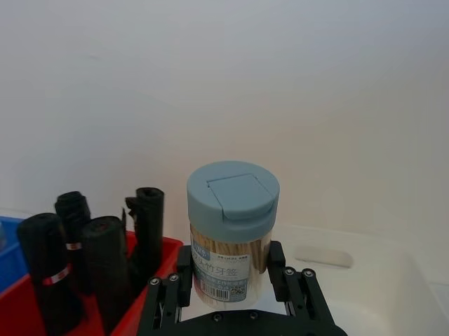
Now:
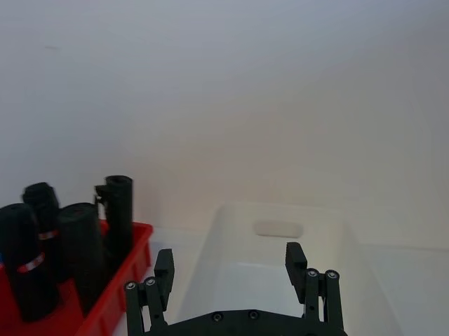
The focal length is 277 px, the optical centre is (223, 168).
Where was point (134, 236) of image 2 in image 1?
[163, 252]
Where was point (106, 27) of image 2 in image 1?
[146, 36]
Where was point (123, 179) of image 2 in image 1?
[154, 192]
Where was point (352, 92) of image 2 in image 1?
[416, 101]
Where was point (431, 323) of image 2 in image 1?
out of view
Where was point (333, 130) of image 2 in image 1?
[391, 145]
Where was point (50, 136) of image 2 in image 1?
[89, 145]
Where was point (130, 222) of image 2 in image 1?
[160, 237]
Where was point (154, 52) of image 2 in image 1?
[192, 60]
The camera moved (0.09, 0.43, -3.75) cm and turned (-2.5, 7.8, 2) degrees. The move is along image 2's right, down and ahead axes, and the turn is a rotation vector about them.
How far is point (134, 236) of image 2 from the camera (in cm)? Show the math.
Same point in image 1: (163, 252)
Lens distortion: small
With the camera's turn undone = (163, 252) rotated by (2.5, -7.8, -2) degrees = (126, 245)
Disparity in y = 245 − 236 = 9 px, too small to triangulate
Depth ≈ 46.1 cm
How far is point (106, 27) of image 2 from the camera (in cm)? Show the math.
Same point in image 1: (146, 36)
Lens distortion: small
With the camera's turn undone = (146, 36) rotated by (2.5, -7.8, -2) degrees = (96, 17)
Disparity in x = 96 − 106 = -10 px
Pixels from centre = 96 − 223 = -127 px
Depth = (focal length × move right − pixels from centre × move ahead) ÷ disparity = (277 × 0.09 − (-127) × (-3.75)) ÷ (-10) = (24.93 − 476.25) ÷ (-10) = -451.32 ÷ (-10) = 45.1 cm
